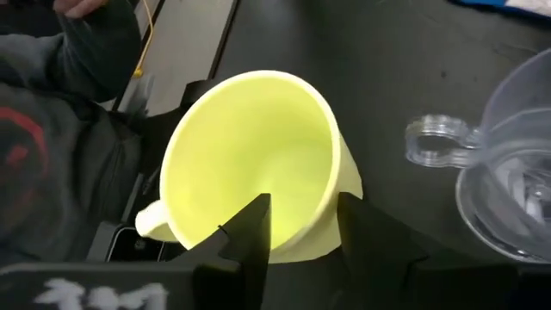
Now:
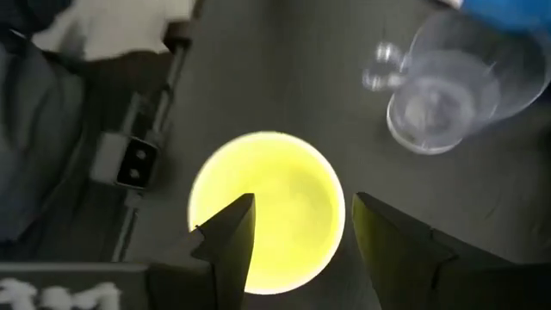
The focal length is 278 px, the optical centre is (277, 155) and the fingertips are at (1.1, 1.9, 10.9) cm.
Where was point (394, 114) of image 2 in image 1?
[466, 200]
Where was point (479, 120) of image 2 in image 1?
out of view
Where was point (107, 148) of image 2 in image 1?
[97, 237]
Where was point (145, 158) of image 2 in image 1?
[143, 248]
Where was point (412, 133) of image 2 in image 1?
[489, 228]
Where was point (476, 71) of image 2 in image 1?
out of view
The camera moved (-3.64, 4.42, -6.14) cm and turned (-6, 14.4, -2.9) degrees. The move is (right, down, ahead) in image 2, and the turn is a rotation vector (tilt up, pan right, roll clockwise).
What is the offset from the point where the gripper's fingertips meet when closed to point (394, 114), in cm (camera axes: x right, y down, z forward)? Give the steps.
Match in image 1: (466, 200)
Lens distortion: small
Corrected for the turn = (466, 200) rotated by (6, -14.4, 2.9) degrees = (374, 173)
Shift in y = 173 − 114 = 59 px
Pixels from centre = 173 − 155 = 18 px
Depth = (focal length × move down − pixels from centre × move ahead) ÷ shift = (278 × 4.42 − 18 × (-6.14)) ÷ 59 = (1228.76 − (-110.52)) ÷ 59 = 1339.28 ÷ 59 = 22.7 cm
Right of the camera ≈ 9.7 cm
Down from the camera ≈ -3.4 cm
From the fingertips = (right, down, depth) − fingertips = (9.7, -3.4, 22.7) − (1.1, 1.9, 10.9) = (8.6, -5.3, 11.8) cm
Would the fingertips close on that exact spot? no
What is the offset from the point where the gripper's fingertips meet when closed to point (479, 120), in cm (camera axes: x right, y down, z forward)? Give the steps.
Match in image 1: out of view, so can't triangulate
Depth by eye ≈ 20.4 cm
Right of the camera ≈ 15.0 cm
Down from the camera ≈ -2.6 cm
From the fingertips = (right, down, depth) − fingertips = (15.0, -2.6, 20.4) − (1.1, 1.9, 10.9) = (13.9, -4.5, 9.5) cm
Would the fingertips close on that exact spot? no
